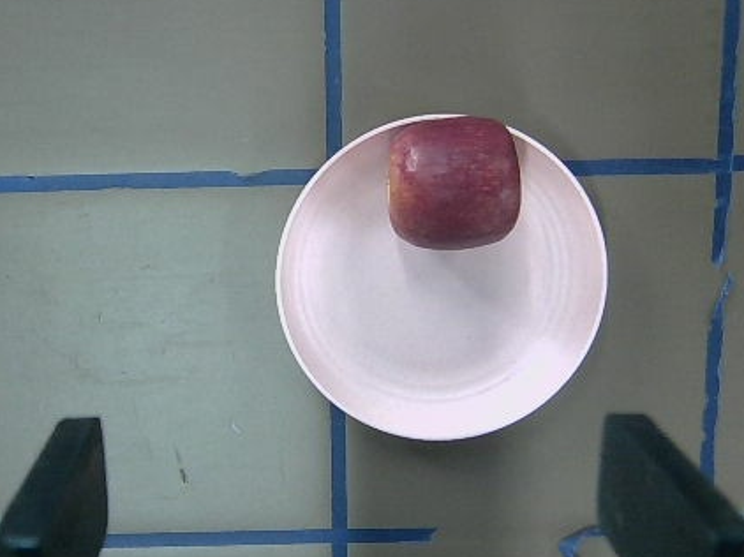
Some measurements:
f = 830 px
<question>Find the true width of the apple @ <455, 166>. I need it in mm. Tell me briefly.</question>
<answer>The apple @ <455, 166> has a width of 69 mm.</answer>
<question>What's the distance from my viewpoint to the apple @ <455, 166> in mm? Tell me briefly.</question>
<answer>The range from the camera to the apple @ <455, 166> is 435 mm.</answer>
